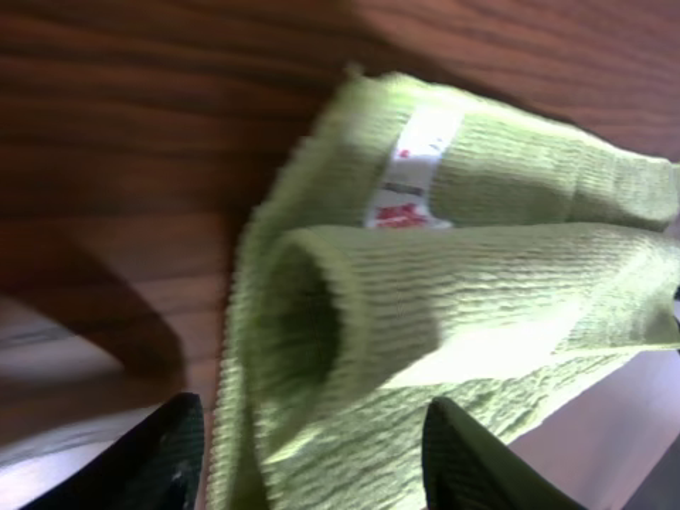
Query: You're looking through the wrist camera. How would you move to aim straight at the cloth near (x=490, y=312) (cm)? Leave out the unit. Use signs: + is right and down.
Result: (4.4, -1.2)
Query: What depth would a depth sensor at the camera report for the cloth near (x=490, y=312) (cm)? Leave out the unit.
Result: 11.0
